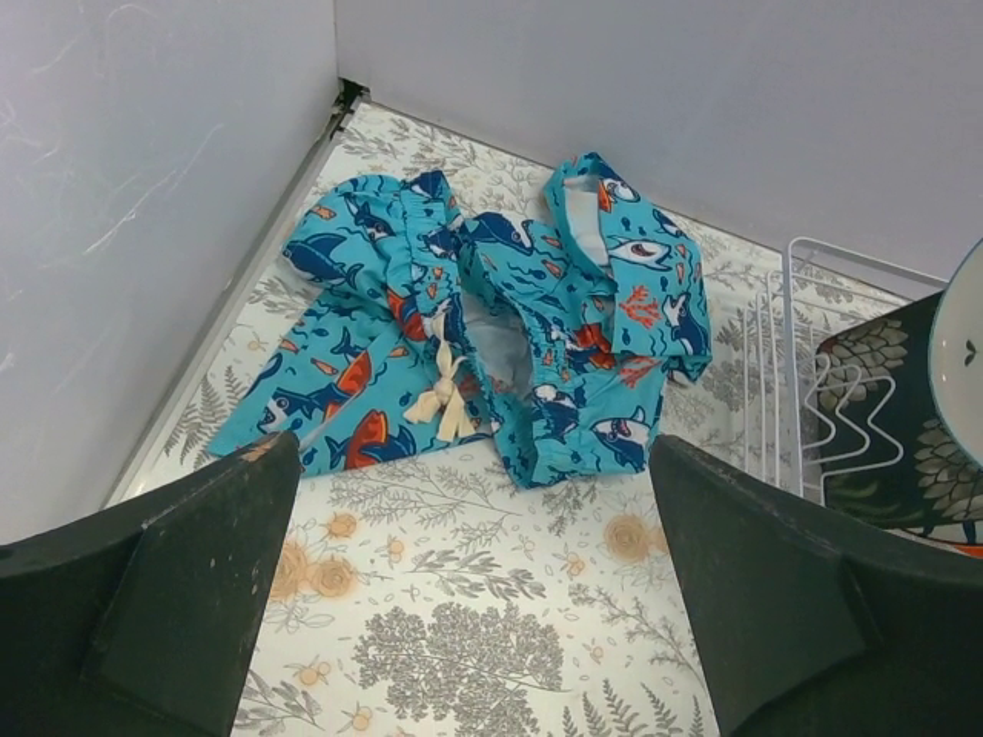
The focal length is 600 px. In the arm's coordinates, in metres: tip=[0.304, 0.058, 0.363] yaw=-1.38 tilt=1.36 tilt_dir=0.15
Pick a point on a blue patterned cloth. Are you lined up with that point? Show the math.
Blue patterned cloth: pixel (572, 318)
Going straight down, the gripper lands at: (386, 606)
Offset right in the image ≈ 0.147 m
Offset up in the image ≈ 0.248 m
Image right, in the arm's axes = (cos(yaw), sin(yaw)) = (cos(-1.38), sin(-1.38)) = (0.190, -0.982)
Image up, in the arm's axes = (-sin(yaw), cos(yaw)) = (0.982, 0.190)
Move = offset right × image right + offset up × image up = 0.147 × (0.190, -0.982) + 0.248 × (0.982, 0.190) = (0.271, -0.097) m
New position = tip + move = (0.304, 0.058) + (0.271, -0.097) = (0.575, -0.039) m
Distance to move = √(0.271² + (-0.097)²) = 0.288 m
Lined up (within 0.02 m)? 0.288 ≥ 0.02, so no
